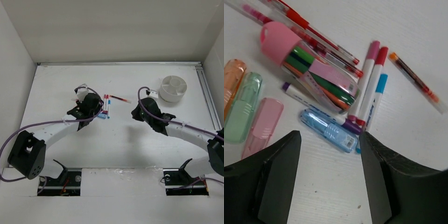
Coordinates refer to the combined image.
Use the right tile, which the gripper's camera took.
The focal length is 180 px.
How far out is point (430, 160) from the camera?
0.303 metres

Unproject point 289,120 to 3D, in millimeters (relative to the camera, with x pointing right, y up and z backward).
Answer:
(-60, -11, -236)

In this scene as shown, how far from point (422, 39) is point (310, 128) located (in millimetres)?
236

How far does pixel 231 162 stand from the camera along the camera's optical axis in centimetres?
21.4

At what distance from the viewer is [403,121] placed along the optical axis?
0.288m

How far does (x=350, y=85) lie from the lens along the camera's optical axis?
0.711 ft

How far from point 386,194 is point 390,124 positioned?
0.218 m

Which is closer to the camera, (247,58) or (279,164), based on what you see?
(279,164)

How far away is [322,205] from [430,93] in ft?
0.784

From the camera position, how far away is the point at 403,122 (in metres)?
0.288

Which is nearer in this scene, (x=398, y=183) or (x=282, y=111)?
(x=398, y=183)

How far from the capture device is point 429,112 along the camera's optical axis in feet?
0.997

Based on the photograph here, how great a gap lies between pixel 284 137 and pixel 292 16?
0.178 m

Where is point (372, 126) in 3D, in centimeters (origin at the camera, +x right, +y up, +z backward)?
(5.5, -2.2, -27.2)

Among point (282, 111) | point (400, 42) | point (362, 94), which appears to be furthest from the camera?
point (400, 42)

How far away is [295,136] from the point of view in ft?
0.438

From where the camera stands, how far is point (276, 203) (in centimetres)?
9.2
